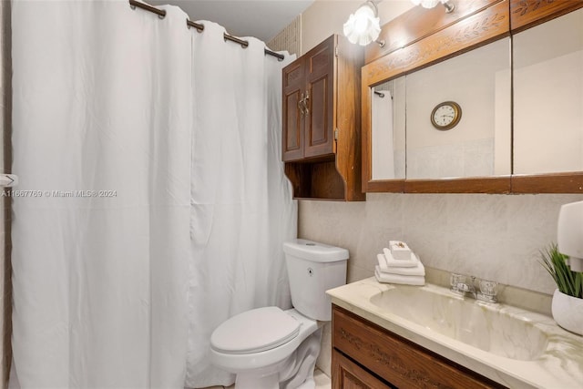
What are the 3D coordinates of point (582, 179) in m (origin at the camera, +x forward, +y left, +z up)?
(0.66, -0.73, 0.04)

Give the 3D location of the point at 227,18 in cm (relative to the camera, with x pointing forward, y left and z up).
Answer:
(191, 46, 127)

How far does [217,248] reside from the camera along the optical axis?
1.58 metres

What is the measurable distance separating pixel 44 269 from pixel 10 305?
27 centimetres

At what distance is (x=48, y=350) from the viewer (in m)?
1.19

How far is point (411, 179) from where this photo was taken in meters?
1.06

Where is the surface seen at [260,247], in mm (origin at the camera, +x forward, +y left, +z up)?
(1741, 201, -348)

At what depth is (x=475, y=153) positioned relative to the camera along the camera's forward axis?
0.89 metres

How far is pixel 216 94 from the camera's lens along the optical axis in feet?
5.13

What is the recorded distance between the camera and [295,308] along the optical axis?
1.59 m

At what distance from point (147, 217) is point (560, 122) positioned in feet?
5.46

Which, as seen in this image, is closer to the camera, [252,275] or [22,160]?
[22,160]

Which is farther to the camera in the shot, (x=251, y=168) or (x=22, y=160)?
(x=251, y=168)

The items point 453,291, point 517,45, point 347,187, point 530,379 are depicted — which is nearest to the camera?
point 530,379

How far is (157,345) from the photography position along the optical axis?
4.68ft

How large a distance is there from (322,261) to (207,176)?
32.1 inches

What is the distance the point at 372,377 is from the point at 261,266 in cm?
101

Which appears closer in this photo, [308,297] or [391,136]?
[391,136]

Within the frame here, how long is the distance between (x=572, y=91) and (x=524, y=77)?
123 millimetres

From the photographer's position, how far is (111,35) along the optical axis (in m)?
1.28

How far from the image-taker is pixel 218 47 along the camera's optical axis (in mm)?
1554

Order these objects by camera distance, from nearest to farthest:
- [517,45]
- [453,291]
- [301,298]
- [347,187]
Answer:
[517,45] < [453,291] < [347,187] < [301,298]

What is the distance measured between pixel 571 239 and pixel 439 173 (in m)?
0.49
